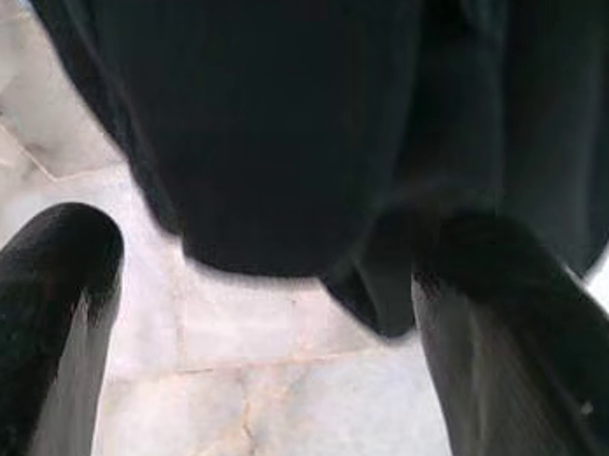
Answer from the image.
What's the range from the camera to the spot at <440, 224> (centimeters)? 9.2 cm
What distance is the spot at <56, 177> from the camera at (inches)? 36.0 in
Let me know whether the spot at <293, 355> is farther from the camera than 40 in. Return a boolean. False
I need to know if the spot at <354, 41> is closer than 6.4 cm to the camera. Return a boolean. False
